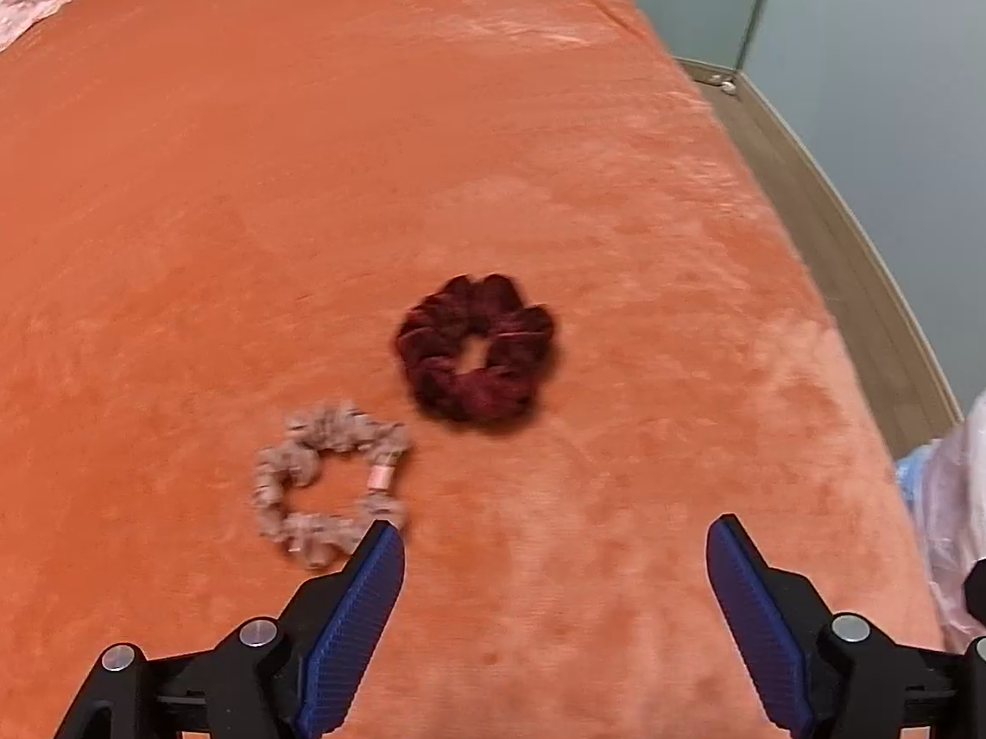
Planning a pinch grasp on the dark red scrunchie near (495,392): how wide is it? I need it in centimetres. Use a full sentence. The width of the dark red scrunchie near (495,392) is 7.1cm.
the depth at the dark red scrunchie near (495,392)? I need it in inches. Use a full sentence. The distance from the camera to the dark red scrunchie near (495,392) is 9.5in.
